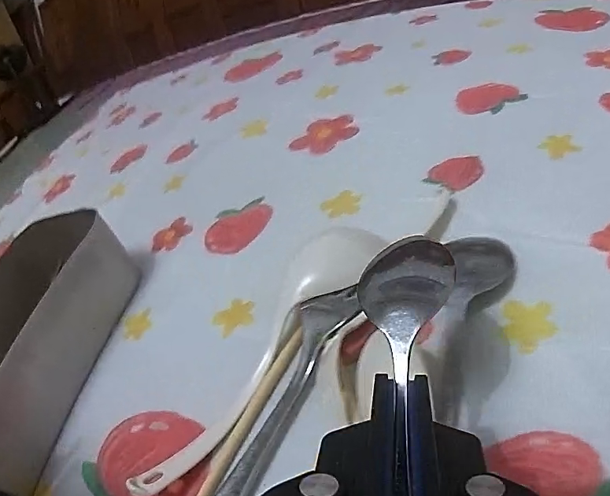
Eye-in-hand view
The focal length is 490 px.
From the viewpoint of this photo, the tray at (32, 340) is 24cm away.
When point (6, 87) and the steel spoon at (407, 285) are compared by distance to the camera, the closer is the steel spoon at (407, 285).
Looking through the camera, point (96, 386) is about 26cm away.
